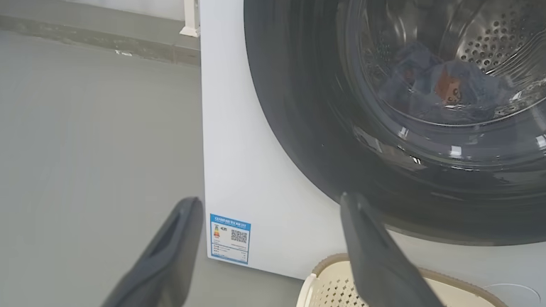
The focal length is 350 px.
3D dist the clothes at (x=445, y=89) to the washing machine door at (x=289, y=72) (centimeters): 24.0
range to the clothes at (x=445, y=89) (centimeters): 45.4
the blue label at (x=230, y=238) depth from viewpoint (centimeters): 57.1
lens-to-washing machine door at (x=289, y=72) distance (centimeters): 34.3
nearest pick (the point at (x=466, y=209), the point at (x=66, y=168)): point at (x=466, y=209)
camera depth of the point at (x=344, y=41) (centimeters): 35.0
